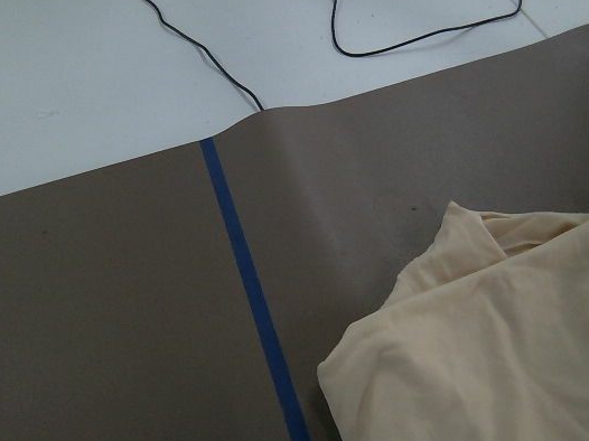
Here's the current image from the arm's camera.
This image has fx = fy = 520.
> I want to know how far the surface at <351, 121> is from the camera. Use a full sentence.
The range from the camera to the surface at <351, 121> is 40.2 centimeters.
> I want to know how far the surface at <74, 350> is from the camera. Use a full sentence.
The range from the camera to the surface at <74, 350> is 31.9 centimeters.
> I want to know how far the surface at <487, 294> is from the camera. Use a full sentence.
The range from the camera to the surface at <487, 294> is 29.2 centimeters.
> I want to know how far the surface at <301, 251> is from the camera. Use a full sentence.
The range from the camera to the surface at <301, 251> is 34.3 centimeters.
